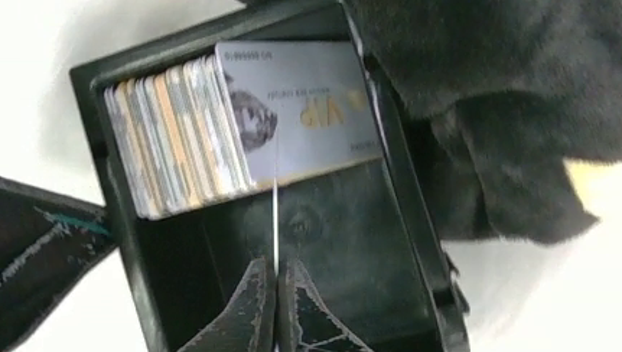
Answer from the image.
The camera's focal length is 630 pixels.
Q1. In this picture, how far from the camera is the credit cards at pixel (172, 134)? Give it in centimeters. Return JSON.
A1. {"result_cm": 24.1}

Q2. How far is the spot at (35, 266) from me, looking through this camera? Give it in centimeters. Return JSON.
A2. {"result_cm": 21.6}

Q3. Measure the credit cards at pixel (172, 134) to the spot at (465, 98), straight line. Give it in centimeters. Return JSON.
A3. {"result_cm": 11.0}

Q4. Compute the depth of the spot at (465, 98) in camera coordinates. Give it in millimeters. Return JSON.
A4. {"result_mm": 222}

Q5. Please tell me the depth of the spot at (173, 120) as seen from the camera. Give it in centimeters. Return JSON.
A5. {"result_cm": 24.1}

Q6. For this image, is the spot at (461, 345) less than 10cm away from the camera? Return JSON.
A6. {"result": false}

